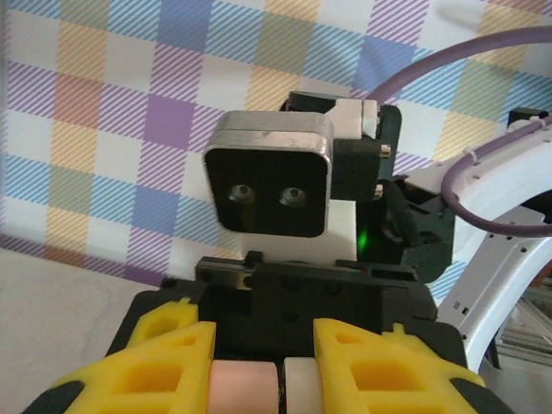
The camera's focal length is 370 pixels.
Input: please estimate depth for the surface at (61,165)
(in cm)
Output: 71.1cm
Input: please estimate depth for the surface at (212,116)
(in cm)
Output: 67.5cm
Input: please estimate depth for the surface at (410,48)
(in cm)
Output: 63.7cm
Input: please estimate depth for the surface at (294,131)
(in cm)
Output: 11.9cm
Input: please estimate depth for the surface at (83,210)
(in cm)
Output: 73.6cm
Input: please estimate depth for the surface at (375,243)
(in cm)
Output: 24.8cm
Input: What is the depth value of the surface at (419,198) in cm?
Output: 28.7cm
